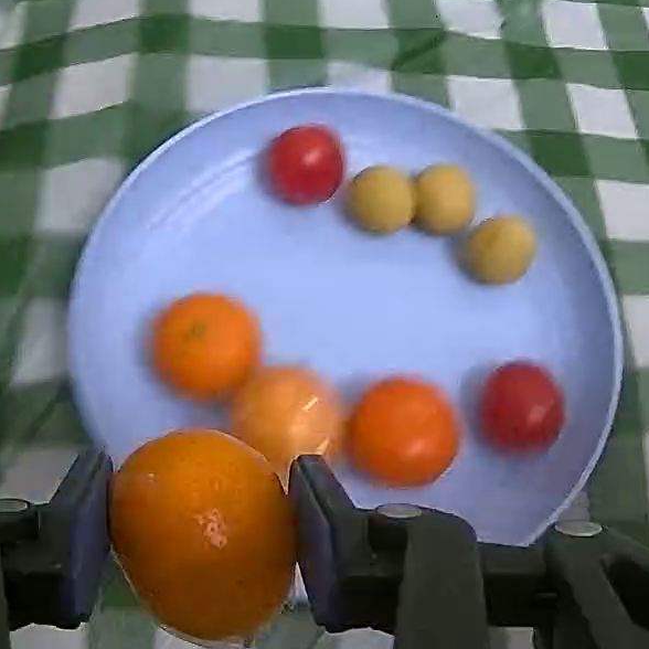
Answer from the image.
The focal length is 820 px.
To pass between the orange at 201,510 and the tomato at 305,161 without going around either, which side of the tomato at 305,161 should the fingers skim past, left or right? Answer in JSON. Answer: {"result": "left"}
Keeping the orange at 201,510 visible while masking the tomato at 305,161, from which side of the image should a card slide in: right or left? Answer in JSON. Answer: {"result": "right"}
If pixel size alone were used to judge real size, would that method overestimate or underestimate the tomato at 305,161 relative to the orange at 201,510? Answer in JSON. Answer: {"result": "underestimate"}
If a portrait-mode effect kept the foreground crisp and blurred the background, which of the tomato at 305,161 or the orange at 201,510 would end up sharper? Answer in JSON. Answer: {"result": "the orange"}
